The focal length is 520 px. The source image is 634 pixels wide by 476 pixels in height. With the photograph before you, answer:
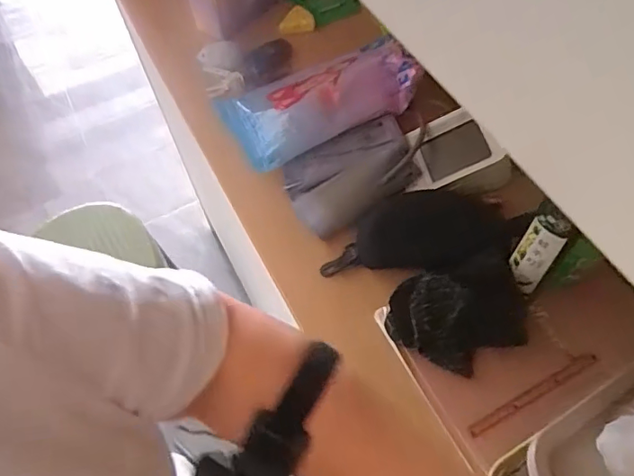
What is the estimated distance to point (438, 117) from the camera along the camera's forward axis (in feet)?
2.01

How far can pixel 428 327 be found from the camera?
493 millimetres

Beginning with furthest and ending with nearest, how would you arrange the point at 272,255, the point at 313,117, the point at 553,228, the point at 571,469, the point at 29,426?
1. the point at 272,255
2. the point at 313,117
3. the point at 553,228
4. the point at 571,469
5. the point at 29,426

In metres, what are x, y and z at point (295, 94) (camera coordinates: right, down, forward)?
(-0.026, -0.182, 0.647)

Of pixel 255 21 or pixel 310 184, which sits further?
pixel 255 21

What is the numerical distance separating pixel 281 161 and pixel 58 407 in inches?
16.98

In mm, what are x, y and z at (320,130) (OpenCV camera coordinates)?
(5, -132, 626)

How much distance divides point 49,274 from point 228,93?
53.0cm

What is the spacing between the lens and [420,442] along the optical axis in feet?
1.03

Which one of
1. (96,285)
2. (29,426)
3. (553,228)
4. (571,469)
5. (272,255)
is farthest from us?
(272,255)

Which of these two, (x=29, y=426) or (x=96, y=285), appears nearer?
(x=29, y=426)

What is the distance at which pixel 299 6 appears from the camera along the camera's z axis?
0.78 meters

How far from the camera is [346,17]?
0.78 meters

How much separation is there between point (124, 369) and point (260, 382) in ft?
0.27

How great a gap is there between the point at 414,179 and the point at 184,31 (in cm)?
56.7

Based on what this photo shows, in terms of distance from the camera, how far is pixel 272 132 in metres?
0.63

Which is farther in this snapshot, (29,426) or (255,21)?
(255,21)

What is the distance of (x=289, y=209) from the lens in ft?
3.18

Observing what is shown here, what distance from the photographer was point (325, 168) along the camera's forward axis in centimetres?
62.3

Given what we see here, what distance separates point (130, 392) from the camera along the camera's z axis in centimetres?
26.5

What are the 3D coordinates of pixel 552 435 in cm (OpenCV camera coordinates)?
(14.1, 11.7, 30.8)

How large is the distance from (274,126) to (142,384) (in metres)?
0.42

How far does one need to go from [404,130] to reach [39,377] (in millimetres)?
503
